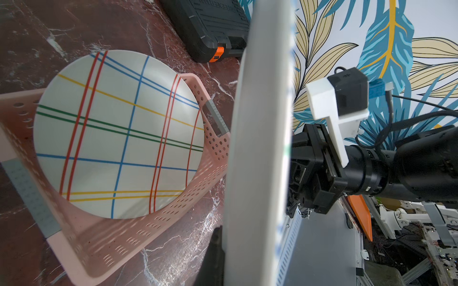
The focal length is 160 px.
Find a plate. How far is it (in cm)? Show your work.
Location: (118, 128)
Endpoints: (118, 50), (118, 218)
Size in the image = 218 - 50 = 168 px
True size ~ 23.7 cm
Depth = focal length * true size / size in the image = 160 * 23.7 / 168 = 22.6 cm
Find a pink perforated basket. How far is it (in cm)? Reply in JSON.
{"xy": [96, 243], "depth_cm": 22.9}
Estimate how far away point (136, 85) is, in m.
0.263
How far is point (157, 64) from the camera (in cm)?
28.4
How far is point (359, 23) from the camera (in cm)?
53.8
